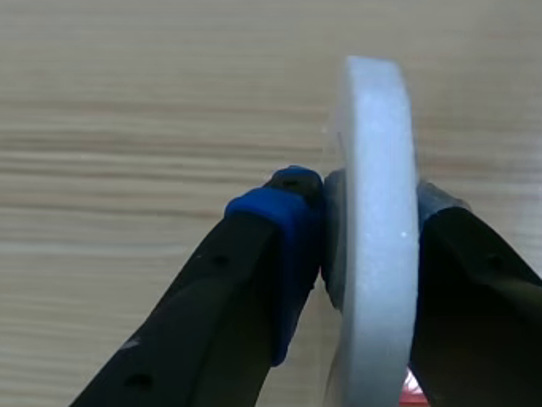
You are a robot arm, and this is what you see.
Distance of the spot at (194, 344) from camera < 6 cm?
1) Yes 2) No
2
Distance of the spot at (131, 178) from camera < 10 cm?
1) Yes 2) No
2
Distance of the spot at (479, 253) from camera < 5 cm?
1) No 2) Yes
1
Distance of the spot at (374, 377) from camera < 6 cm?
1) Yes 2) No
2
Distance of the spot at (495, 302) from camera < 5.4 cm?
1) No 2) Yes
1
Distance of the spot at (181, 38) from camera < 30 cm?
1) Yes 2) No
1
